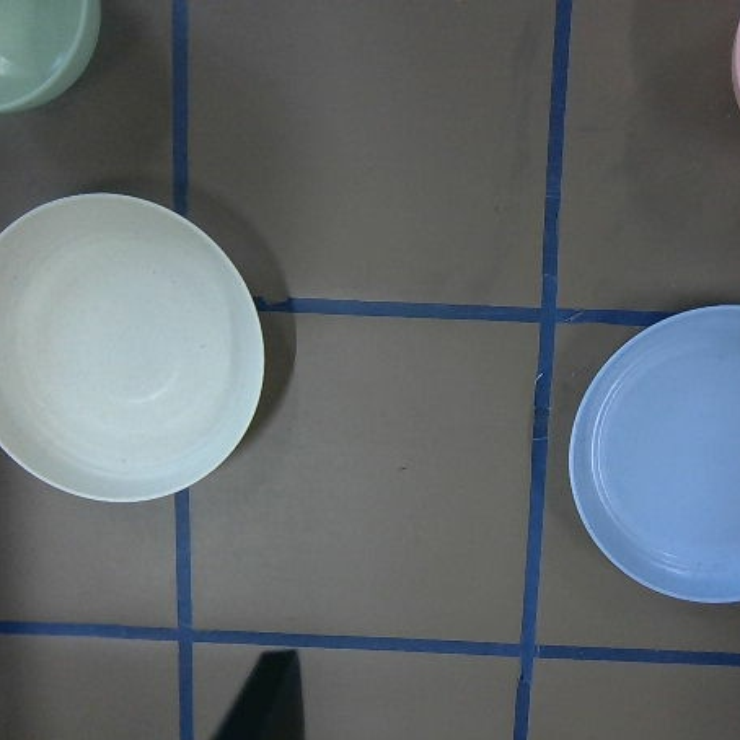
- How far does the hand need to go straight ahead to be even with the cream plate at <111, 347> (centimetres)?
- roughly 35.8 centimetres
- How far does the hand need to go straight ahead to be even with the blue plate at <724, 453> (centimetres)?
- roughly 36.0 centimetres
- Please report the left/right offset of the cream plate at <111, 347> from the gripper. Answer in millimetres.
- left: 256 millimetres
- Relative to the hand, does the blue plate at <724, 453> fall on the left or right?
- right
